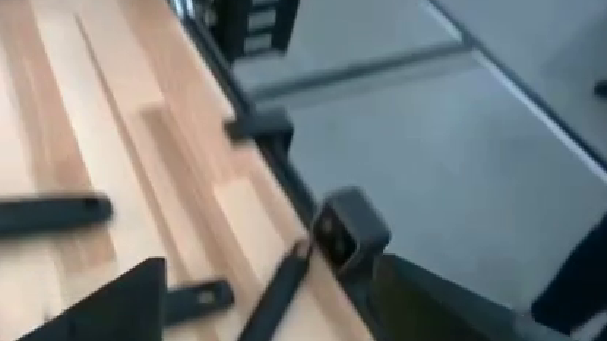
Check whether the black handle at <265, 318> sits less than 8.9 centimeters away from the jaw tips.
No
